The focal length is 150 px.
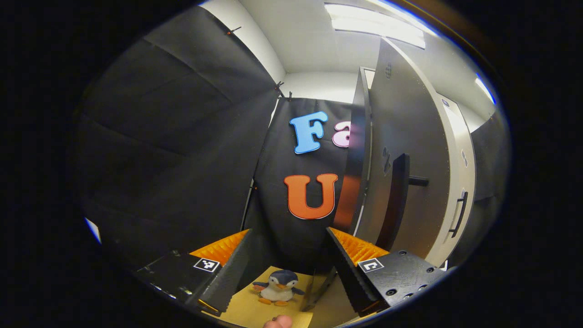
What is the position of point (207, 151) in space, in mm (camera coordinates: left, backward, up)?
(362, -556, 75)

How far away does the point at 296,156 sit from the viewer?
36.15 inches

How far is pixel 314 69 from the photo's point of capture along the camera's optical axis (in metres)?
1.851

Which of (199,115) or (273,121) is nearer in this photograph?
(199,115)

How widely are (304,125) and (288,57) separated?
1.706 meters

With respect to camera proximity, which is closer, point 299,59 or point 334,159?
point 334,159

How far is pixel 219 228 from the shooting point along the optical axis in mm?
641

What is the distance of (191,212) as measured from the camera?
0.498 m

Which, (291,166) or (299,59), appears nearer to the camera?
(291,166)

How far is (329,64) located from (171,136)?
7.646ft

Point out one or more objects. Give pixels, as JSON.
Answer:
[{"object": "toy penguin", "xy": [278, 286]}]

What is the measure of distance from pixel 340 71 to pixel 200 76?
2216mm

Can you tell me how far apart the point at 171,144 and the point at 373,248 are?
615 mm

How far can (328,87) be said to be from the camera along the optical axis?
1754mm

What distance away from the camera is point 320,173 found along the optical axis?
0.860m

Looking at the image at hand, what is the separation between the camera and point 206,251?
8.3 cm

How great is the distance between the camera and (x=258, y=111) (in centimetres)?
85.8

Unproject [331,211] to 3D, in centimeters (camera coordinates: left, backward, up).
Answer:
(-23.3, -76.1, -28.8)
